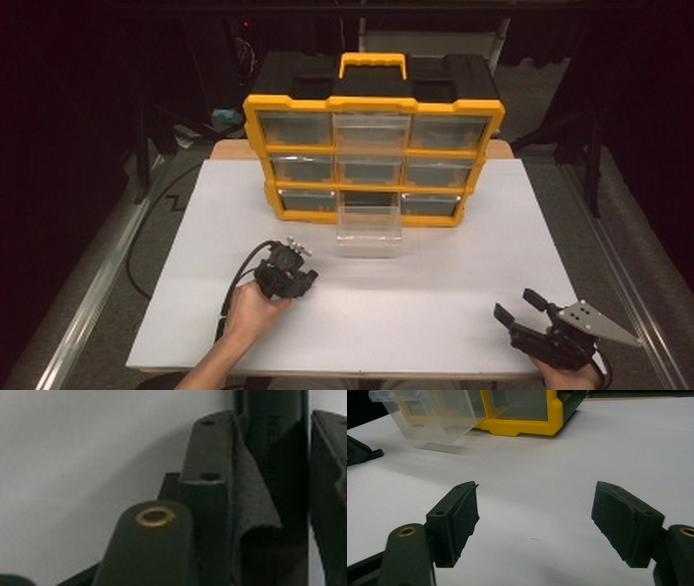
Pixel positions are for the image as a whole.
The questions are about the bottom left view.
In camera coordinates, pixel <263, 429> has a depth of 3.8 inches.
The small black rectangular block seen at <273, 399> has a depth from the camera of 3.8 inches.
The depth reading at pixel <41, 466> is 4.6 inches.
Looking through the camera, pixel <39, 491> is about 4.5 inches away.
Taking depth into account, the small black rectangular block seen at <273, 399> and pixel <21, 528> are 2.7 inches apart.
